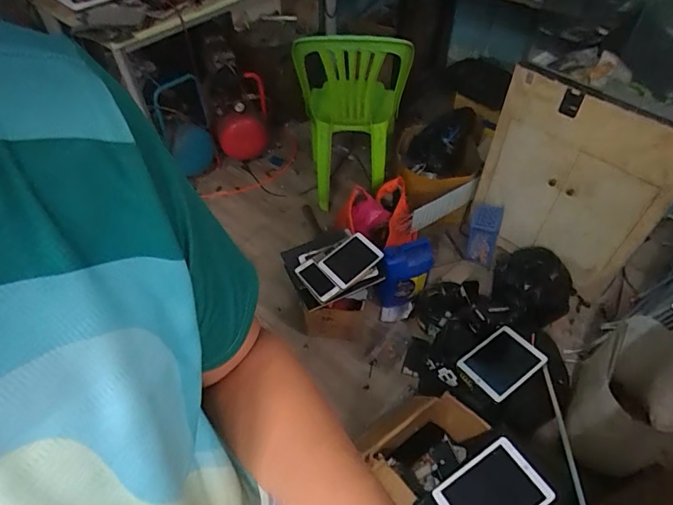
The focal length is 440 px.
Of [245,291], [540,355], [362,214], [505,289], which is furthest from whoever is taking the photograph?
[362,214]

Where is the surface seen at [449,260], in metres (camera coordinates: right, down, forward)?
(0.456, 0.033, 1.775)

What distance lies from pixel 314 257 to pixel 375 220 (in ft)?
1.058

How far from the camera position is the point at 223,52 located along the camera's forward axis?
6.366 ft

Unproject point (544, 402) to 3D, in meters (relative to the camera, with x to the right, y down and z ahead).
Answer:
(0.633, 0.455, 1.344)

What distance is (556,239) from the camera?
62.99 inches

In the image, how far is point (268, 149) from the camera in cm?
216.3

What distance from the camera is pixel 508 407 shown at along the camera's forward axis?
1315 mm

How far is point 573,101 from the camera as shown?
4.070 feet

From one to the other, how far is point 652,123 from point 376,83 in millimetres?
1027

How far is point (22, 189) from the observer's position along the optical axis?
6.77 inches

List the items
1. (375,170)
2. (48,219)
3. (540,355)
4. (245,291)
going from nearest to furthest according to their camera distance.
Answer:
(48,219)
(245,291)
(540,355)
(375,170)

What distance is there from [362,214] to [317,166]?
0.449 meters

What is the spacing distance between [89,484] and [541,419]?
1424 millimetres

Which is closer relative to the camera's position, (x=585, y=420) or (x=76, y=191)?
(x=76, y=191)

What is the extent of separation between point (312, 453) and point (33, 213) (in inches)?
10.25

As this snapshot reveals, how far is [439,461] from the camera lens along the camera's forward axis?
1261 mm

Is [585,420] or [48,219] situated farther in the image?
[585,420]

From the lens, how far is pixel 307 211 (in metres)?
1.952

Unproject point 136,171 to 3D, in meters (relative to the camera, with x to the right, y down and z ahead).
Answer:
(-0.093, -0.038, 0.205)

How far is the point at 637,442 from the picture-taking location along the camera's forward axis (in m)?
1.069

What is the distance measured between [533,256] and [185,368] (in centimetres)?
156.1
